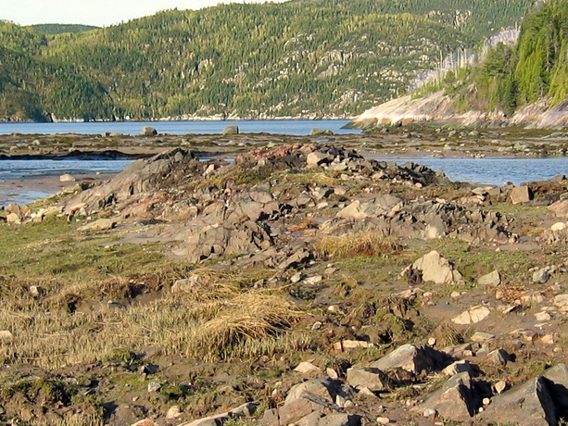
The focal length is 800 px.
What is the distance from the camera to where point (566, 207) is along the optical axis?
22.2 metres

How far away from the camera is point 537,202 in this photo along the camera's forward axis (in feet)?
86.2

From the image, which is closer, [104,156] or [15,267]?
[15,267]

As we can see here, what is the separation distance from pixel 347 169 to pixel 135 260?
12.3m

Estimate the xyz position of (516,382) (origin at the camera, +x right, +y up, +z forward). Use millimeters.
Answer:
(3125, -2283, 10411)

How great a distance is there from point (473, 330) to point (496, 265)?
4.14 meters

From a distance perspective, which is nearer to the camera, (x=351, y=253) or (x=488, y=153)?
(x=351, y=253)

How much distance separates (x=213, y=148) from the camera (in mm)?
76903

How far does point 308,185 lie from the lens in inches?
1115

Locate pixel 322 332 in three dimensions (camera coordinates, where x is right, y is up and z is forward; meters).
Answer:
(0.67, -2.04, 13.39)

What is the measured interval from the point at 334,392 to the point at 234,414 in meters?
1.25

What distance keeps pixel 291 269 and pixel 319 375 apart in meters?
8.27

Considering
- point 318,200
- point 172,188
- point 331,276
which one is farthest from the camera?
point 172,188

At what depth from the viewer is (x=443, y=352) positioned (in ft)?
38.8

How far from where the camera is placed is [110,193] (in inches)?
1320

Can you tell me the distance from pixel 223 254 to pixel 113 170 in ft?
145

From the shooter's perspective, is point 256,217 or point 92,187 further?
point 92,187

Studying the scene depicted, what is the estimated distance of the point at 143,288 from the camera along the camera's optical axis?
18132mm

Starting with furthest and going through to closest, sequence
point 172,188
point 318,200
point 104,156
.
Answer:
1. point 104,156
2. point 172,188
3. point 318,200

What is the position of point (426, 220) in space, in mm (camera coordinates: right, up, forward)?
(3981, -236, 22036)

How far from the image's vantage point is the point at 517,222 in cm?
2188

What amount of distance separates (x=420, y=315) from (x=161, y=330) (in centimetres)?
471

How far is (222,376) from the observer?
464 inches
